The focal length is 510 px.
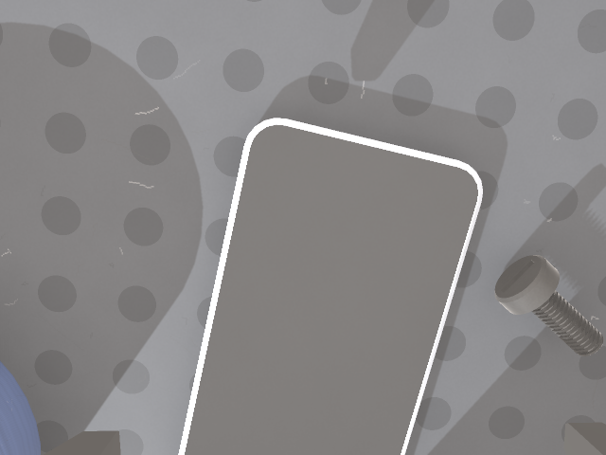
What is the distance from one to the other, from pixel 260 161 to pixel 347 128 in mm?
29

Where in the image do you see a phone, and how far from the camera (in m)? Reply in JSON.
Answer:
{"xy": [329, 294], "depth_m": 0.158}

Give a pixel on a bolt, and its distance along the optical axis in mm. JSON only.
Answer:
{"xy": [536, 294], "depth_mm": 148}

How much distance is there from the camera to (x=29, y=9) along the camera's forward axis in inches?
5.89

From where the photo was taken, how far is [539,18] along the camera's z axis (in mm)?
152

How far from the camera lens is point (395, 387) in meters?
0.165

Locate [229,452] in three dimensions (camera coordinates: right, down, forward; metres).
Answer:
(-0.024, 0.074, 0.168)

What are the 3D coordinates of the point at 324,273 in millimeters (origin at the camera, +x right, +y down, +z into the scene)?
(7, 14, 157)

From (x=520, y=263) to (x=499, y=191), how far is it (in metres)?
0.023

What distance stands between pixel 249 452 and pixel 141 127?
0.110 m

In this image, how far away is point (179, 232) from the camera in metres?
0.163

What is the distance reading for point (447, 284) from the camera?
15.8 centimetres

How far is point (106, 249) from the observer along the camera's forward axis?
163mm

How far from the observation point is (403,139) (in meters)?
0.158

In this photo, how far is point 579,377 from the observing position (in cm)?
17.4
